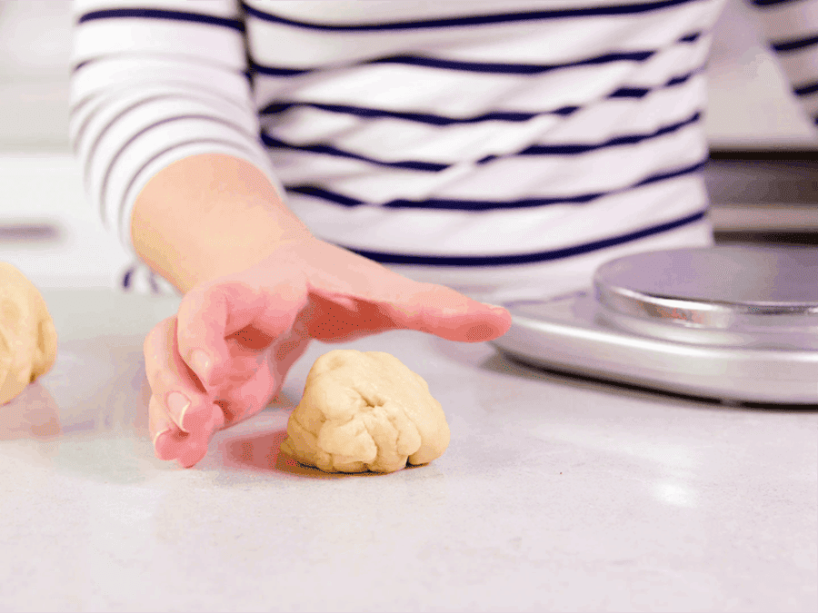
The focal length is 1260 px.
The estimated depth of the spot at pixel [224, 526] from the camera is 44.6 centimetres.
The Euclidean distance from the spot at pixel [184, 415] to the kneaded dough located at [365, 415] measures 7.0 centimetres.
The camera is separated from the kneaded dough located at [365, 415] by 48.4 centimetres.
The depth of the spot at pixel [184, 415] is 46.8 centimetres.
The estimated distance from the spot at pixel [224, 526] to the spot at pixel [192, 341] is 6.9 centimetres.
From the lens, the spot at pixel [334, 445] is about 47.9 centimetres away.
